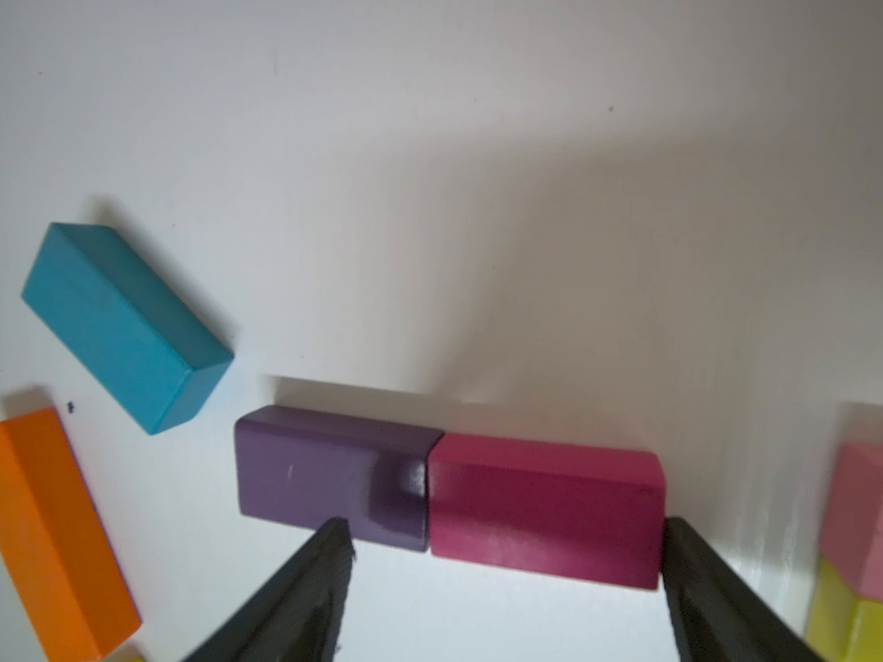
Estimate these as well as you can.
Prompt: What two moves in the plane normal to the approach direction would put the TCP in line with the magenta block at 530,505, in mm?
Response: 8 millimeters to the right and 10 millimeters up

Prompt: What two moves in the plane normal to the approach direction would put the TCP in line with the teal block at 108,306, in mm?
Response: 114 millimeters to the left and 45 millimeters up

Prompt: What two moves in the plane normal to the approach direction would put the TCP in line with the purple block at 321,466, in mm?
Response: 49 millimeters to the left and 10 millimeters up

Prompt: What two moves in the plane normal to the approach direction would put the TCP in line with the yellow block at 867,636, in mm?
Response: 86 millimeters to the right and 11 millimeters down

Prompt: Based on this wrist cam shot, is the orange block at 55,545 left of where the TCP is now?
Response: yes

Prompt: what depth is the yellow block at 867,636 at
(in mm)
Response: 88 millimeters

Prompt: how much further does the gripper need to advance to be level with the teal block at 108,306
(in mm)
Response: 38 millimeters

